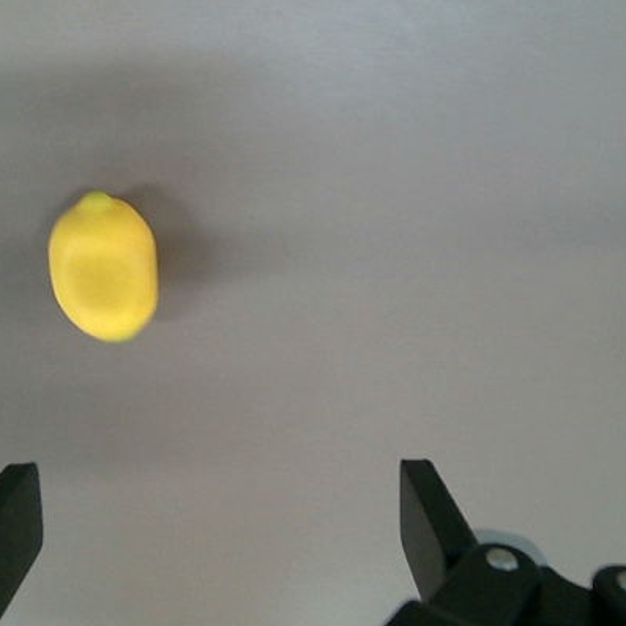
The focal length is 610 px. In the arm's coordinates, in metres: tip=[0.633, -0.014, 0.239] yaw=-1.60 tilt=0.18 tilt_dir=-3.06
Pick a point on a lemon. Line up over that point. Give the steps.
Lemon: pixel (104, 272)
Going straight down, the gripper lands at: (232, 233)
Offset right in the image ≈ -0.072 m
Offset up in the image ≈ -0.006 m
Image right, in the arm's axes = (cos(yaw), sin(yaw)) = (cos(-1.60), sin(-1.60)) = (-0.029, -1.000)
Image up, in the arm's axes = (-sin(yaw), cos(yaw)) = (1.000, -0.029)
Move = offset right × image right + offset up × image up = -0.072 × (-0.029, -1.000) + (-0.006) × (1.000, -0.029) = (-0.004, 0.072) m
Goal = tip + move = (0.633, -0.014) + (-0.004, 0.072) = (0.629, 0.058) m
Length of the move = √((-0.004)² + 0.072²) = 0.072 m
Lined up to begin with (within 0.02 m)? 0.072 ≥ 0.02, so no
